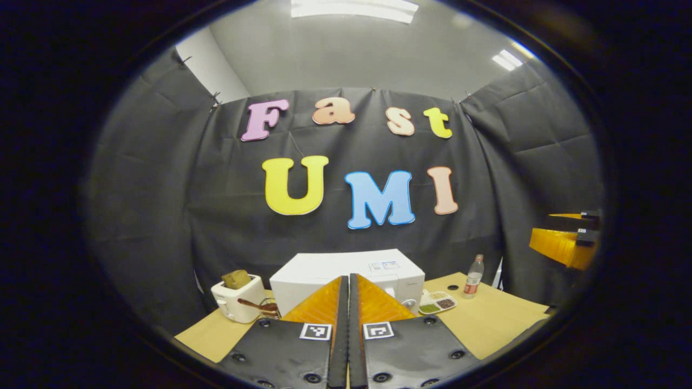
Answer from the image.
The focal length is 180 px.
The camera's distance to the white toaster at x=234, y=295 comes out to 397 mm.
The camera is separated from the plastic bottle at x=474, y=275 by 476 mm.
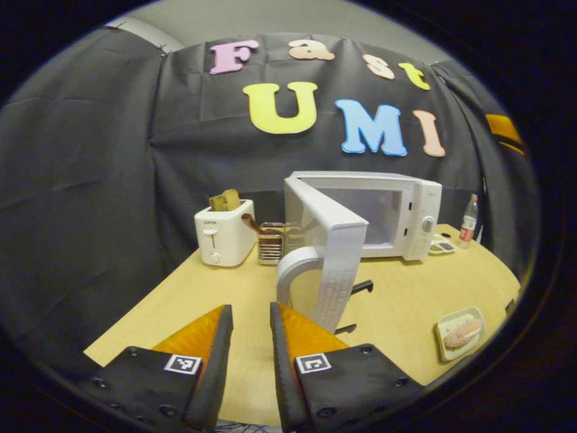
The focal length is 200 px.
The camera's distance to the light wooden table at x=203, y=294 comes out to 390 mm.
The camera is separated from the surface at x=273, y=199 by 856 mm.
